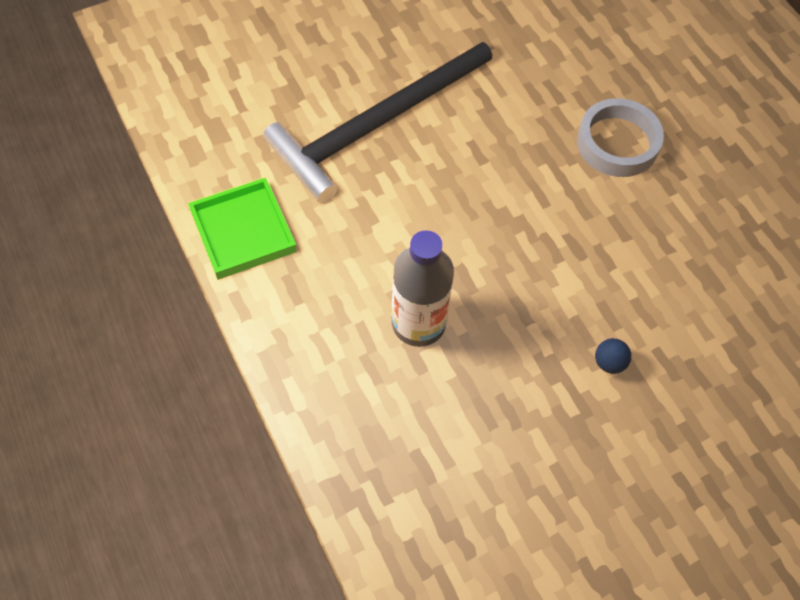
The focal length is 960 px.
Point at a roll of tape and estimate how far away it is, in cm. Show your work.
Pixel: (628, 114)
Opposite edges: (581, 124), (659, 150)
Span in the image = √((659 − 581)² + (150 − 124)²) = 82 px
Real span ≈ 9.4 cm
Distance from the camera = focal length × real span / span in the image = 960 × 9.4 / 82 = 110.0 cm
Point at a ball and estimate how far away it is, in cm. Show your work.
Pixel: (613, 356)
Opposite edges: (595, 356), (631, 356)
Span in the image = 631 − 595 = 36 px
Real span ≈ 3.6 cm
Distance from the camera = focal length × real span / span in the image = 960 × 3.6 / 36 = 96.0 cm
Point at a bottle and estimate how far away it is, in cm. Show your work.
Pixel: (421, 290)
Opposite edges: (393, 287), (451, 289)
Span in the image = √((451 − 393)² + (289 − 287)²) = 58 px
Real span ≈ 5.6 cm
Distance from the camera = focal length × real span / span in the image = 960 × 5.6 / 58 = 92.7 cm
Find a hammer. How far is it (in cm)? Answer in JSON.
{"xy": [365, 122], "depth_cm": 111.2}
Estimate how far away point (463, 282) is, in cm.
104.4
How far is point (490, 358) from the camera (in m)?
1.00
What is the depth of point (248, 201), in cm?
108.2
